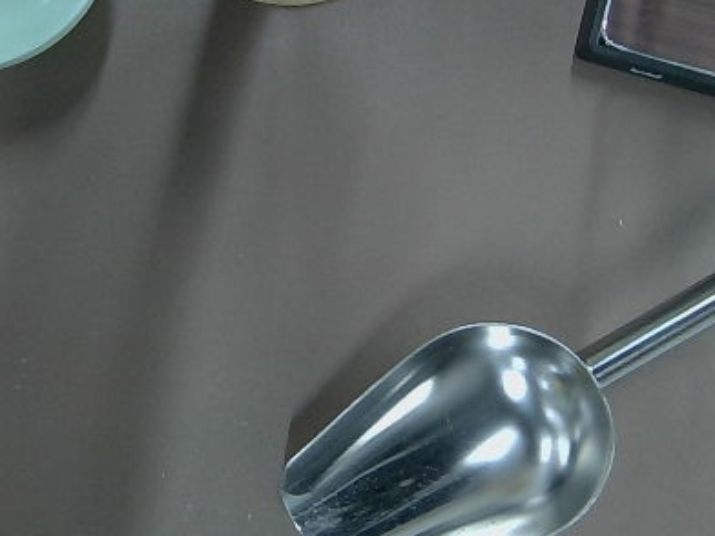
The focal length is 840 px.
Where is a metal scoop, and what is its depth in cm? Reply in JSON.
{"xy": [456, 456], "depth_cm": 37.1}
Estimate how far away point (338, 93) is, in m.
0.405
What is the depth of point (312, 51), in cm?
40.5
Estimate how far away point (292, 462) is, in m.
0.388
